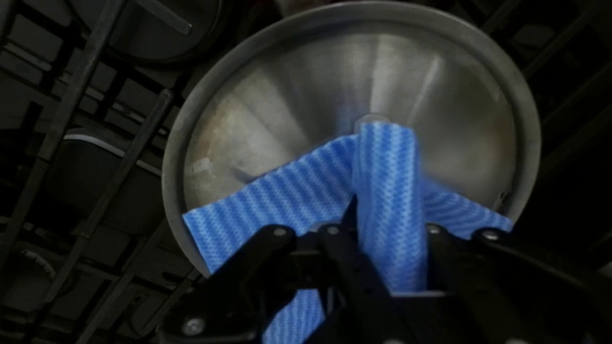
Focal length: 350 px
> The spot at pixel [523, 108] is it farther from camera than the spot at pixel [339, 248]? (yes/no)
Yes.
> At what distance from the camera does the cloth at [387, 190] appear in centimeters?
I'd estimate 13.4 cm.
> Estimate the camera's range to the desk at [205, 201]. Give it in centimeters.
I don't see a desk.
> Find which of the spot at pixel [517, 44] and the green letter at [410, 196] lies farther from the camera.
This photo doesn't show any green letter.
